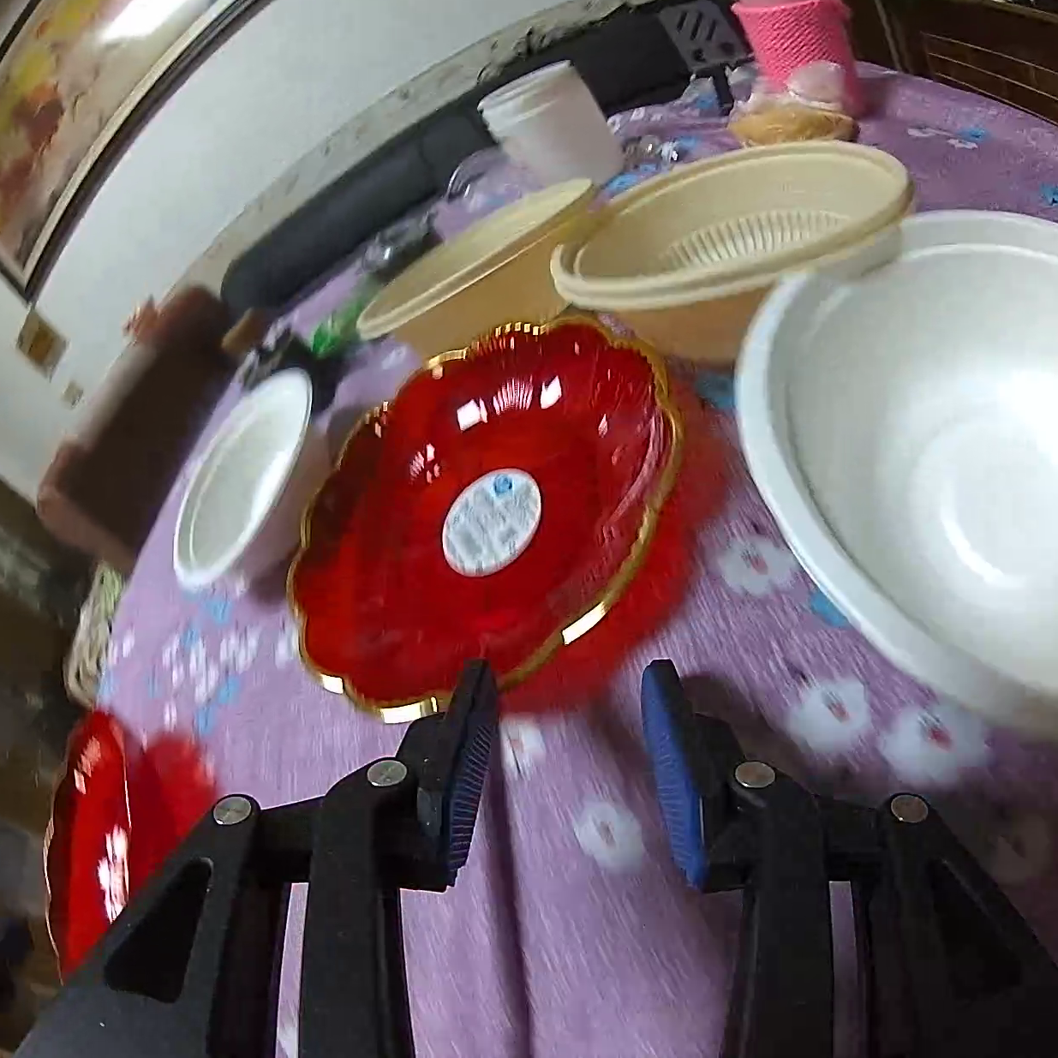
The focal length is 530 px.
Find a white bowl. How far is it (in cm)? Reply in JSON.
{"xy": [1011, 468], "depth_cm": 11.3}
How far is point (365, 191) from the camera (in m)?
1.110
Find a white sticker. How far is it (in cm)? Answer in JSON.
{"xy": [488, 502], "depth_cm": 20.1}
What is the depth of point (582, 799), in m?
0.128
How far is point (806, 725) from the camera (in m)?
0.112
